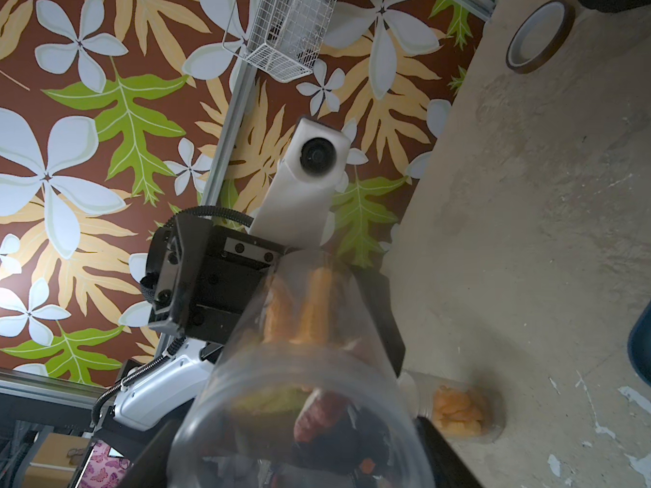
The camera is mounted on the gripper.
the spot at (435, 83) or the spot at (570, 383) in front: The spot at (570, 383).
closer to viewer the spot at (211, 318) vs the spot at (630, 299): The spot at (211, 318).
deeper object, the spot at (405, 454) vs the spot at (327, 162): The spot at (327, 162).
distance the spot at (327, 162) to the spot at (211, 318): 11.6cm.
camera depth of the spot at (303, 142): 19.9cm.
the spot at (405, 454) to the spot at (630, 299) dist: 37.8cm.
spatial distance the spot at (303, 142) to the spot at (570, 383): 36.4cm.
